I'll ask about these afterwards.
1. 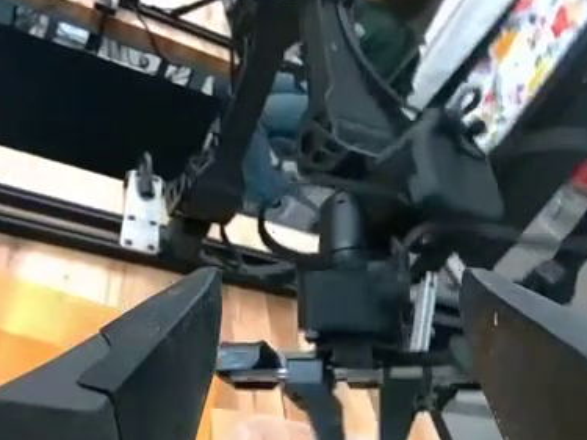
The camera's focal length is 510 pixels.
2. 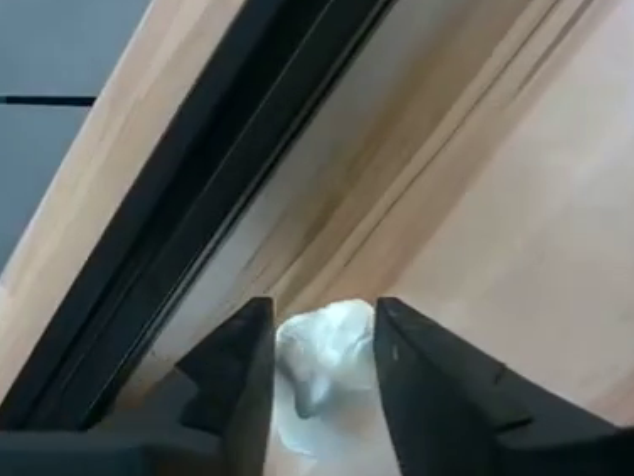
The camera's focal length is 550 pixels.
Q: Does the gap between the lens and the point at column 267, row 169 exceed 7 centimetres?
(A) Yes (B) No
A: A
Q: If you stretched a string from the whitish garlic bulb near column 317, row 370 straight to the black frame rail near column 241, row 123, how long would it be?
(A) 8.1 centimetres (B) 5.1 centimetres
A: B
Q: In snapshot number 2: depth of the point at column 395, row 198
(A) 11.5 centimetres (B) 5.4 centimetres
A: A
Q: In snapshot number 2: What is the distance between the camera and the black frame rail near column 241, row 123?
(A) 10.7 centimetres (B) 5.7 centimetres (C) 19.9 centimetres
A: A
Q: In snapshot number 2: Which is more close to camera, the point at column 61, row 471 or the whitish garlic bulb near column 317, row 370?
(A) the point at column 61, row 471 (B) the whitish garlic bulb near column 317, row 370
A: A
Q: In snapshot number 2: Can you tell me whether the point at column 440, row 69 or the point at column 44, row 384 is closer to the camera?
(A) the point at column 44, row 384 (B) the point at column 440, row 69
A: B
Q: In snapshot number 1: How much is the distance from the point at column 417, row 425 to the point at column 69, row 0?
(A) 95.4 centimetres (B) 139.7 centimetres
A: B
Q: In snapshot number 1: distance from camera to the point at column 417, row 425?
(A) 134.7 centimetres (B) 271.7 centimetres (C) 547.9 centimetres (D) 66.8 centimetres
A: D
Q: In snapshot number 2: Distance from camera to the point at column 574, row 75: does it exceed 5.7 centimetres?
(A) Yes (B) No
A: A
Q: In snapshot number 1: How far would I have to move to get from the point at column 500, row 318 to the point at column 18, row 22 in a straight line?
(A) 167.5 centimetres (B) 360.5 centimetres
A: A
